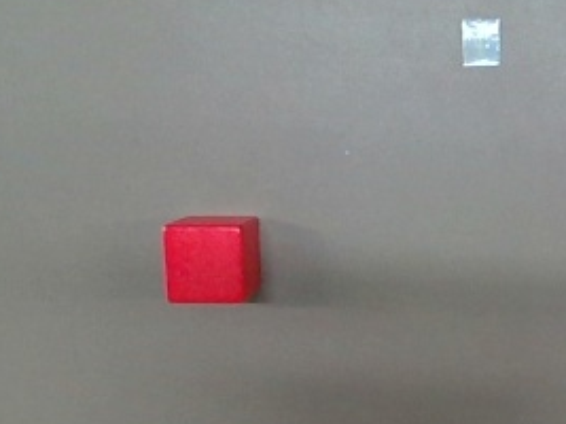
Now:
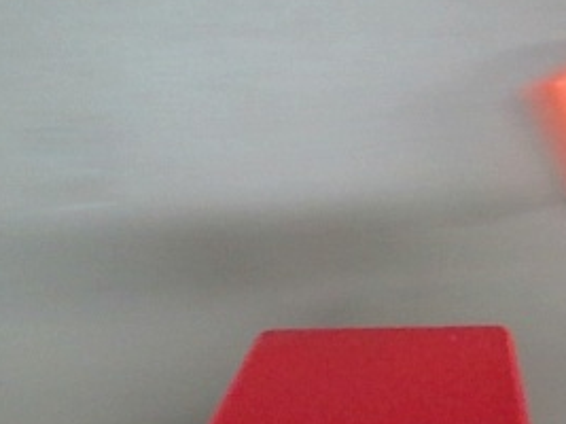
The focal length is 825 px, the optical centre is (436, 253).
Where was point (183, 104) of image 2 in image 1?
[542, 25]
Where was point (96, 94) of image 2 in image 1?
[498, 14]
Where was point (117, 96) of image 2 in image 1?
[509, 17]
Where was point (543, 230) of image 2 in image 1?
out of view
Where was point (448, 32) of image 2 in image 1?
out of view
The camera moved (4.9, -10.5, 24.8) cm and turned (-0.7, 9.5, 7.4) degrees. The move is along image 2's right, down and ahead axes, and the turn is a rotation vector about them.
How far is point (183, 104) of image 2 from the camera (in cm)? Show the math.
In image 1: (542, 25)
Lens distortion: small
Without the rotation = (542, 25) rotated by (0.7, -9.5, -7.4) degrees = (374, 12)
Disparity in x = 374 − 183 = 191 px
Pixels from centre = 374 − 436 = -62 px
Depth = (focal length × move right − pixels from centre × move ahead) ÷ disparity = (825 × 4.9 − (-62) × 24.8) ÷ 191 = (4042.5 − (-1537.6)) ÷ 191 = 5580.1 ÷ 191 = 29.2 cm
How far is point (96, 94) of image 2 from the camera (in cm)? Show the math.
In image 1: (498, 14)
Lens distortion: small
Without the rotation = (498, 14) rotated by (0.7, -9.5, -7.4) degrees = (329, 5)
Disparity in x = 329 − 96 = 233 px
Pixels from centre = 329 − 436 = -107 px
Depth = (focal length × move right − pixels from centre × move ahead) ÷ disparity = (825 × 4.9 − (-107) × 24.8) ÷ 233 = (4042.5 − (-2653.6)) ÷ 233 = 6696.1 ÷ 233 = 28.7 cm
